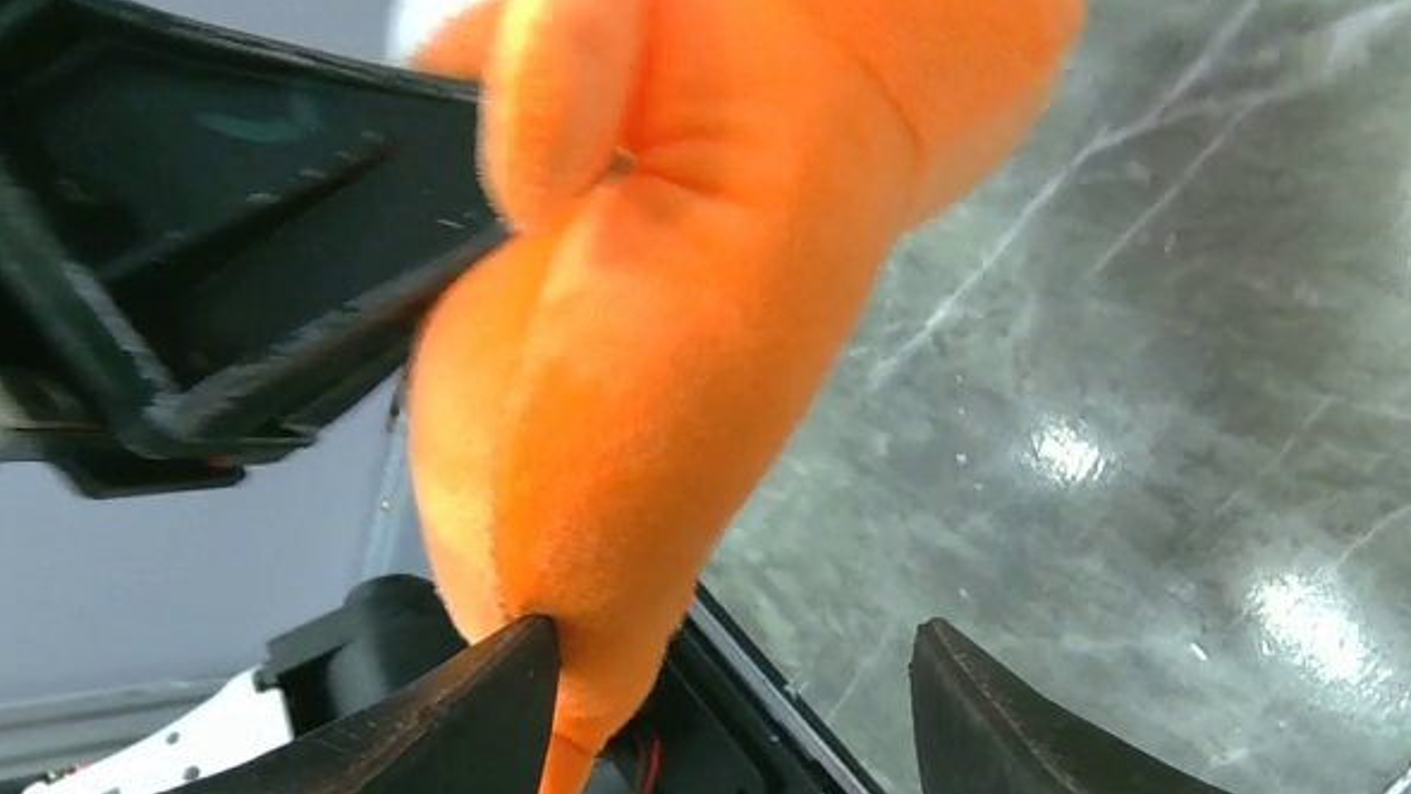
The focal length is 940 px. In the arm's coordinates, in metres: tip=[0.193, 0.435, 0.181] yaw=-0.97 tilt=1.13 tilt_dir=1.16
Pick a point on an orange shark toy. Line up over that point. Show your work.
Orange shark toy: at (721, 132)
Where the gripper would land: (1190, 591)
Error right in the image ≈ 0.014 m, after correcting for the viewing angle (in raw pixels, the point is left of the landing spot)
Error up in the image ≈ 0.073 m
Image right, in the arm's axes = (cos(yaw), sin(yaw)) = (cos(-0.97), sin(-0.97)) = (0.565, -0.825)
Image up, in the arm's axes = (-sin(yaw), cos(yaw)) = (0.825, 0.565)
Move = error right * image right + error up * image up = 0.014 * (0.565, -0.825) + 0.073 * (0.825, 0.565) = (0.068, 0.030) m
New position = tip + move = (0.193, 0.435) + (0.068, 0.030) = (0.261, 0.465) m
Distance to move = sqrt(0.068^2 + 0.030^2) = 0.074 m
Already lined up (within 0.02 m)? 0.074 >= 0.02, so no
